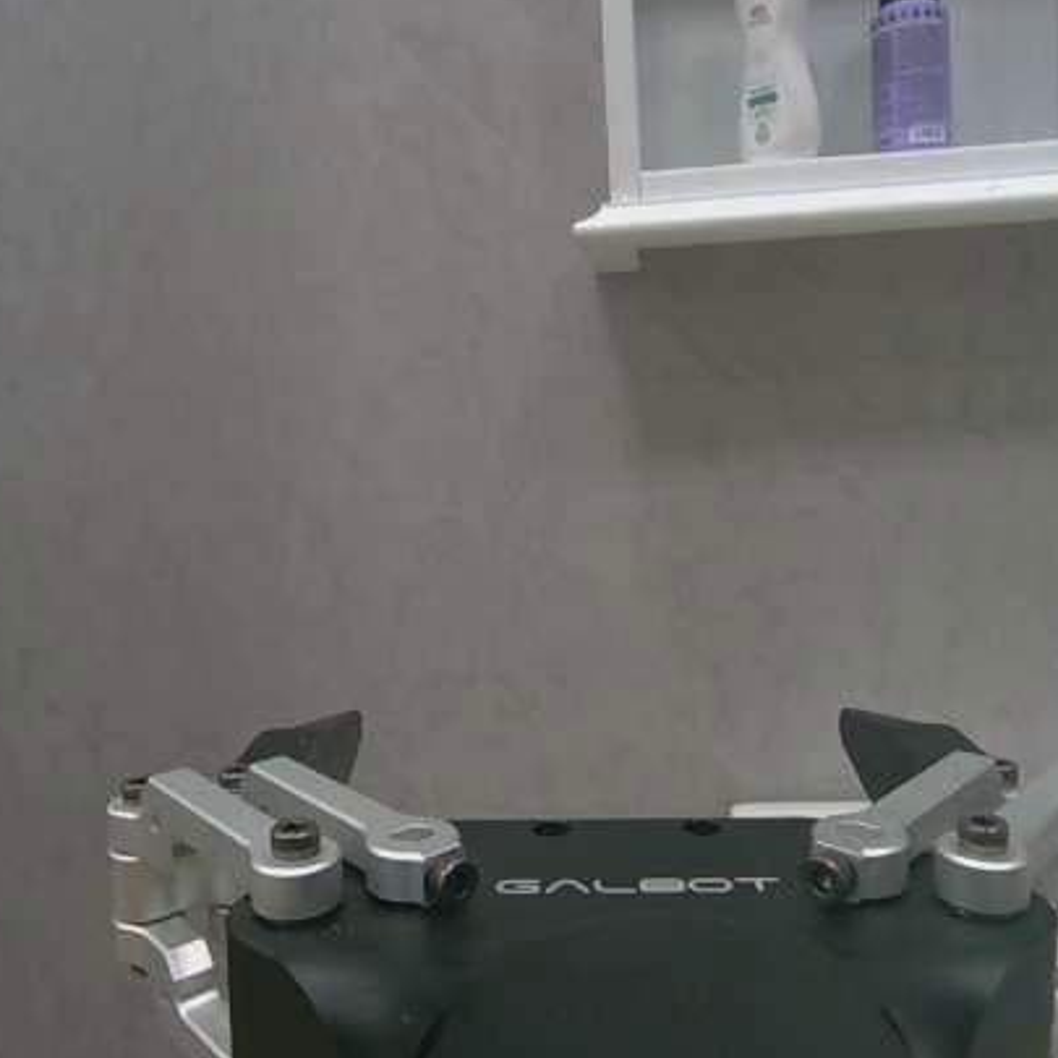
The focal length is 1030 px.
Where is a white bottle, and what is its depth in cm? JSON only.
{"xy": [774, 45], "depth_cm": 57.9}
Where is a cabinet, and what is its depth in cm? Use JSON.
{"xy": [858, 194], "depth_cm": 55.5}
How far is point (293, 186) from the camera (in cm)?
70.7
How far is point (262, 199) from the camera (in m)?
0.710
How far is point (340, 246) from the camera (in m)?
0.706
